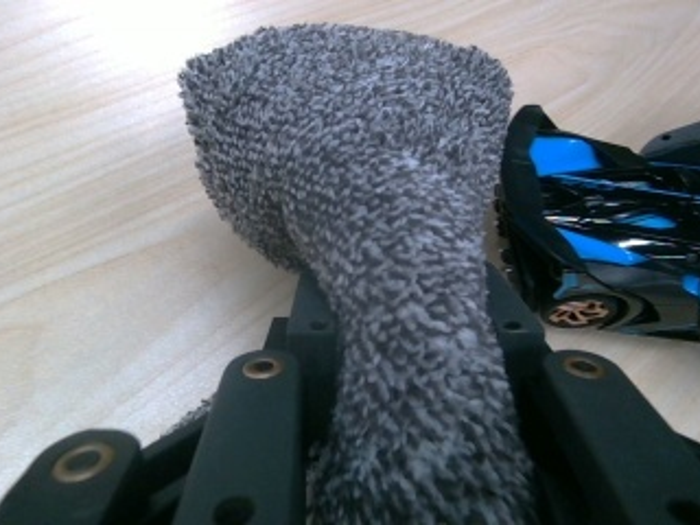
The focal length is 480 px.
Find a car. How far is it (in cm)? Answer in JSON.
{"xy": [659, 248], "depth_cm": 14.5}
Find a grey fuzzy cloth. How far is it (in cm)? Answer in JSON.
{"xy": [348, 117], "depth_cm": 9.1}
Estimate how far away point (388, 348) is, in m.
0.070
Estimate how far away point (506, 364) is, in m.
0.076
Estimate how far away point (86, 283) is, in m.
0.141
